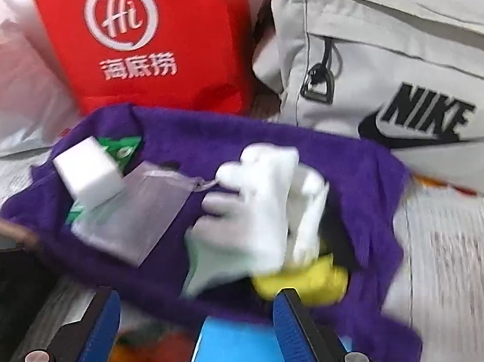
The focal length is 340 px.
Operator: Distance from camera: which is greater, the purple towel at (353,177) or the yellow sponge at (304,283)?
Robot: purple towel
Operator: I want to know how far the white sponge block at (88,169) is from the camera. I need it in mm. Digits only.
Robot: 319
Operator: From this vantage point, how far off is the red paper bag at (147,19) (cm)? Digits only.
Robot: 30.5
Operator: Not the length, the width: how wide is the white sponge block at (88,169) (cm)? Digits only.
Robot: 5.6
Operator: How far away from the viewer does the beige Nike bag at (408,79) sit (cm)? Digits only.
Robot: 23.7
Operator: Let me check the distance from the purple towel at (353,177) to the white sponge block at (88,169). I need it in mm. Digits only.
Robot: 252
